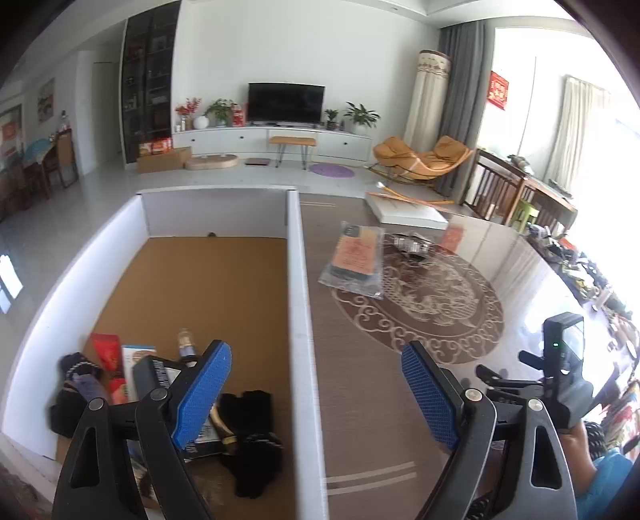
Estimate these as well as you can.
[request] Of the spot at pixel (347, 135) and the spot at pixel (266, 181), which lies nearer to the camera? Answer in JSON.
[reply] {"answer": "spot at pixel (266, 181)"}
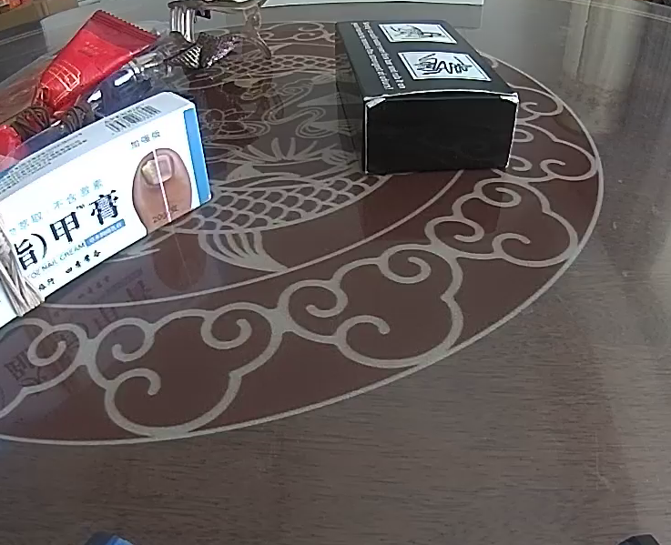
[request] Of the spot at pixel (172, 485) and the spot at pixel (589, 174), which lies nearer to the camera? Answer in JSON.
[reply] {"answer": "spot at pixel (172, 485)"}
